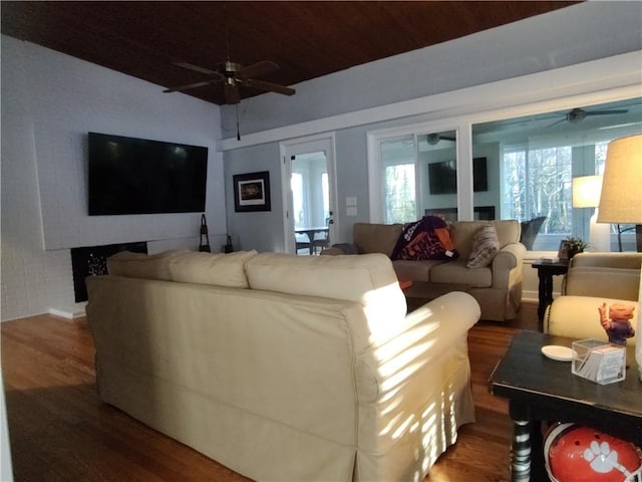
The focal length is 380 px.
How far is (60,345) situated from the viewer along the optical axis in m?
3.48

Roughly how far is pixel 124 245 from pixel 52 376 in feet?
9.12

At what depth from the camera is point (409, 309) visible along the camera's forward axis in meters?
2.09

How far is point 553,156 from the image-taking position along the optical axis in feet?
14.2

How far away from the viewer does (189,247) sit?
6215mm

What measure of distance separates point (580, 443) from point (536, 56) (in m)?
3.96

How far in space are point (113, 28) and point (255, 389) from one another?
14.6 feet

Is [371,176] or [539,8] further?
[371,176]

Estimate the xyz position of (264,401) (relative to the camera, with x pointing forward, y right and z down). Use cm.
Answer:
(149, -22, 62)

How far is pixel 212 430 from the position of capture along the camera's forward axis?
5.63 ft

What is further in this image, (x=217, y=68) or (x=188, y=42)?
(x=188, y=42)

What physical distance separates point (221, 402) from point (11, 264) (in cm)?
415

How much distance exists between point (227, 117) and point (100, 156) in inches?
90.8

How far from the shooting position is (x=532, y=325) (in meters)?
3.42

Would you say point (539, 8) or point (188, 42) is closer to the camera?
point (539, 8)

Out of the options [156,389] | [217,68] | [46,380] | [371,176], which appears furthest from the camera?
[371,176]

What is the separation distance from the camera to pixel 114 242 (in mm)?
5207

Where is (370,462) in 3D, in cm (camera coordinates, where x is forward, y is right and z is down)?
(125, 16, 72)

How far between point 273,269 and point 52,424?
173 centimetres

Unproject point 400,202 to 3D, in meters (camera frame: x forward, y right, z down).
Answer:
(5.28, 1.09, -0.53)

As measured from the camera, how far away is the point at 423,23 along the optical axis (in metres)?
4.05

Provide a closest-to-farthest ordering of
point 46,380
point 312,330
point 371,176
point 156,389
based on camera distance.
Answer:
point 312,330
point 156,389
point 46,380
point 371,176

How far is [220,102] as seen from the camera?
655 cm
